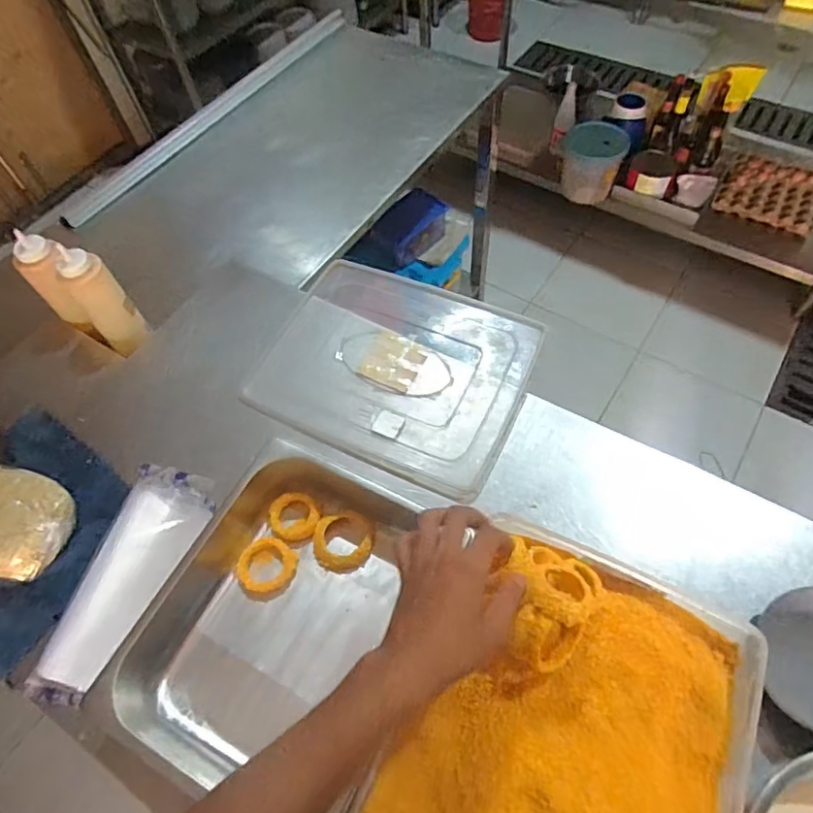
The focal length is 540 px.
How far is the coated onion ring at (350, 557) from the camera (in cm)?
63.0
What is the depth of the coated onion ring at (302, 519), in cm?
64.1
